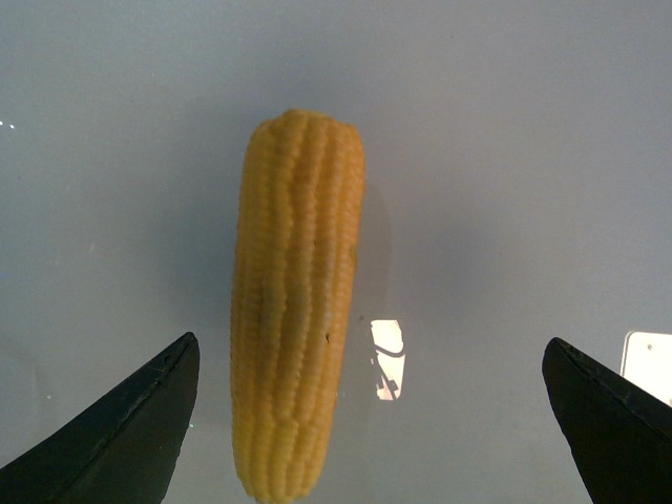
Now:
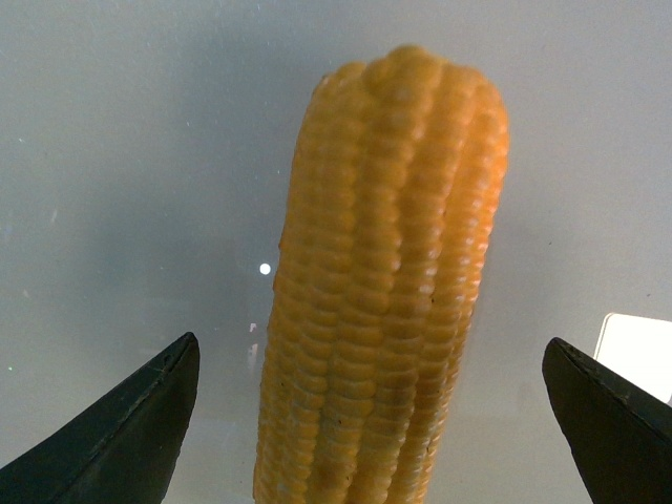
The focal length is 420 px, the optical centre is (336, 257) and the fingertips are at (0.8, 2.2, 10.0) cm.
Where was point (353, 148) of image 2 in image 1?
[265, 164]
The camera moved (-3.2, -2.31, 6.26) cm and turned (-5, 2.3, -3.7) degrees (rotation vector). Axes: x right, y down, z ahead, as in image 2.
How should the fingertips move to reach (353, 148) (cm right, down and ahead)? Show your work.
Match in image 1: (265, 164)
Lens distortion: small
Without the rotation = (265, 164) rotated by (5, -2.3, 3.7) degrees = (253, 119)
Disparity in x = 253 − 353 = -100 px
Pixels from centre = 253 − 336 = -83 px
Depth = (focal length × move right − pixels from centre × move ahead) / disparity = (420 × (-3.2) − (-83) × 6.26) / (-100) = (-1344 − (-519.58)) / (-100) = -824.42 / (-100) = 8.2 cm
Right of the camera = (x − centre x) × depth / focal length = (353 − 336) × 8.2 / 420 = 0.3 cm
Down from the camera = (y − centre y) × depth / focal length = (148 − 257) × 8.2 / 420 = -2.1 cm
From the fingertips = (right, down, depth) − fingertips = (0.3, -2.1, 8.2) − (0.8, 2.2, 10.0) = (-0.5, -4.3, -1.8) cm
Between the fingers? no
